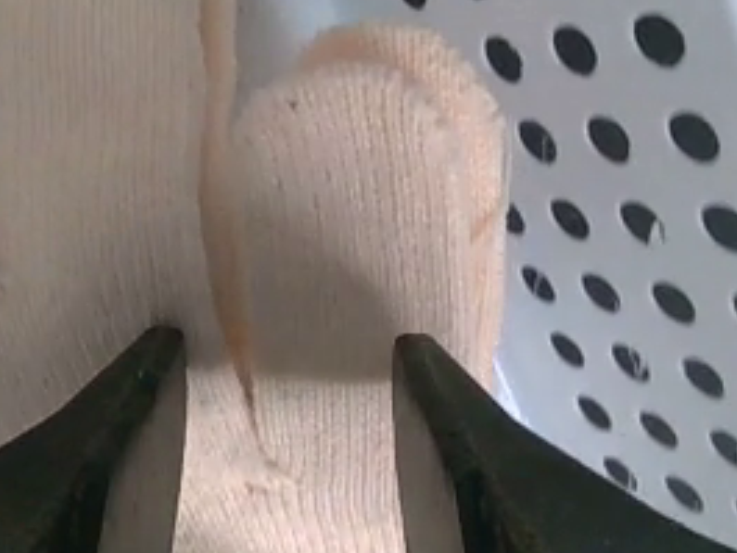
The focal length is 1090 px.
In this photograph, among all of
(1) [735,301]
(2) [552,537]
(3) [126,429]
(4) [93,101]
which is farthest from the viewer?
(1) [735,301]

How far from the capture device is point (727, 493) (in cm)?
20.1

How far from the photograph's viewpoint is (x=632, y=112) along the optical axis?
0.159m

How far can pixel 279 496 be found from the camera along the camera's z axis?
161 millimetres

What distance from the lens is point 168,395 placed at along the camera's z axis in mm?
128

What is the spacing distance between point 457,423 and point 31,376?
2.50 inches

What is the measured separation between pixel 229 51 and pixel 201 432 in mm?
55

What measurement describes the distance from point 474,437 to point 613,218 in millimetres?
82

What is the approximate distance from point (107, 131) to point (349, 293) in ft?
0.129

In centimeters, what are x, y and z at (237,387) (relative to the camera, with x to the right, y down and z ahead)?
(-1.9, 1.6, 15.7)

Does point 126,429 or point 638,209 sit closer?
point 126,429

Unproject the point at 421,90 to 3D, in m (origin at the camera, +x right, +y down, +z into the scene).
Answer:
(0.007, -0.025, 0.145)

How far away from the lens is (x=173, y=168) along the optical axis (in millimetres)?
147

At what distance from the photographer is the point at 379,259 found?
0.489 ft

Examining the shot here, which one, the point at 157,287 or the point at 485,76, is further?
the point at 485,76

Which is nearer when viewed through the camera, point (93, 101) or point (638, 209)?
point (93, 101)

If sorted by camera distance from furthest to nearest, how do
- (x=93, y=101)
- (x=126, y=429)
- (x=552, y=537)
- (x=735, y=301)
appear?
1. (x=735, y=301)
2. (x=93, y=101)
3. (x=126, y=429)
4. (x=552, y=537)

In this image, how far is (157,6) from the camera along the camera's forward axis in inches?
5.73

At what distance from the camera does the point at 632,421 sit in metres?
0.209

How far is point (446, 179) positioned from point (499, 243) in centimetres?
1.5

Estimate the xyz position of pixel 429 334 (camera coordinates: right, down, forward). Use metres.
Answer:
(0.008, 0.008, 0.153)

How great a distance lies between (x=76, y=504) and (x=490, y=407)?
1.82 inches

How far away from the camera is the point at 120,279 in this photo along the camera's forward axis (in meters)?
0.145
